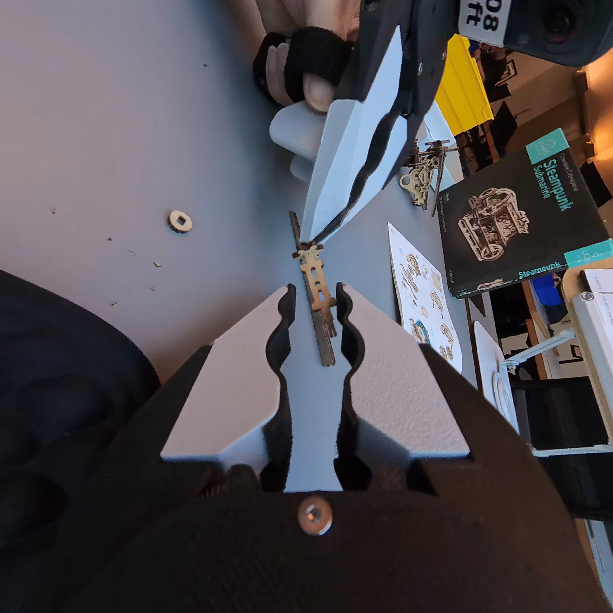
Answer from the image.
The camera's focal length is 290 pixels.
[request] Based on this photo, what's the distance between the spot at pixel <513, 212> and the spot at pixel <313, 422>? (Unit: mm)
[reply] 394 mm
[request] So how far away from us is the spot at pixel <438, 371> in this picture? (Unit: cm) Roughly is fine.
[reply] 8 cm
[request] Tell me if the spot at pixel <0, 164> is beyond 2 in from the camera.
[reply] yes
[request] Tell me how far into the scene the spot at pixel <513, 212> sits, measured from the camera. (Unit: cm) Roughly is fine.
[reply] 38 cm
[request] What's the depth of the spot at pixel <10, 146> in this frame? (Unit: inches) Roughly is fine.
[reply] 4 in
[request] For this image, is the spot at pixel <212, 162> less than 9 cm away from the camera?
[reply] no
